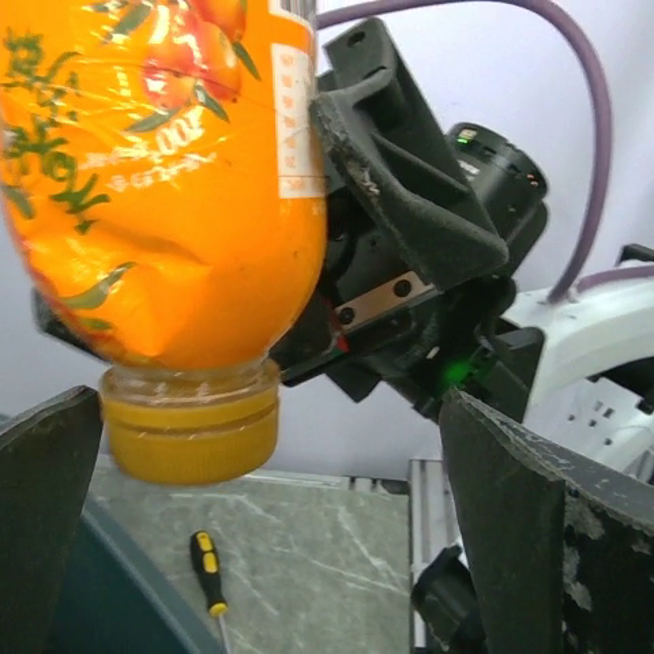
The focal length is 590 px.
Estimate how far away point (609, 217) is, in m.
0.641
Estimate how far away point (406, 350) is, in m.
0.271
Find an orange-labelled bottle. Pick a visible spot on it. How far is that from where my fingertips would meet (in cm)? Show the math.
Where the fingertips would meet: pixel (268, 400), depth ≈ 14.9 cm
Orange-labelled bottle: pixel (156, 149), depth ≈ 9.8 cm
Forward = object depth - fingertip depth = 9.8 - 14.9 = -5.1 cm
Right of the fingertips ≈ -1.7 cm
Down from the fingertips ≈ -4.8 cm
Distance = √(forward² + right² + down²) = √((-5.1)² + (-1.7)² + (-4.8)²) = 7.2 cm
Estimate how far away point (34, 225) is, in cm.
11.1
